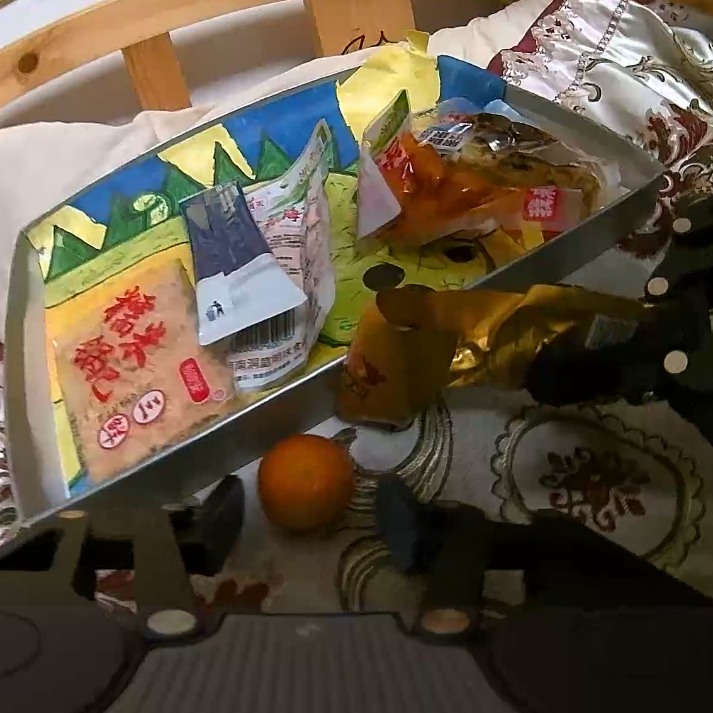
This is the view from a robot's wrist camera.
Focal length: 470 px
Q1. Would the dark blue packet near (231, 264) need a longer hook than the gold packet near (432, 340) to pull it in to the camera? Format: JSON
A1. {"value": "yes"}

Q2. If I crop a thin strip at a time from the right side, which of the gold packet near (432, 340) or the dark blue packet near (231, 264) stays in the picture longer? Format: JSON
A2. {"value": "the dark blue packet"}

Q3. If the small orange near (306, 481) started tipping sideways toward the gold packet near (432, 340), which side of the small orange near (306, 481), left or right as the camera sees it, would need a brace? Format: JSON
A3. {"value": "right"}

